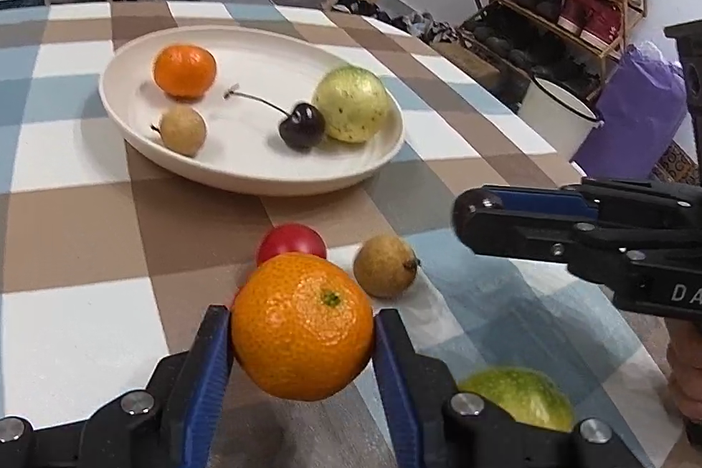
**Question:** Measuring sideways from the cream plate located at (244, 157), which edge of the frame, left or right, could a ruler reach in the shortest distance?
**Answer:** Left.

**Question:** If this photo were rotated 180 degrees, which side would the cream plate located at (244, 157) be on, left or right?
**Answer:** Right.

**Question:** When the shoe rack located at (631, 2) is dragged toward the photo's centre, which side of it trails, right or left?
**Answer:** Right.

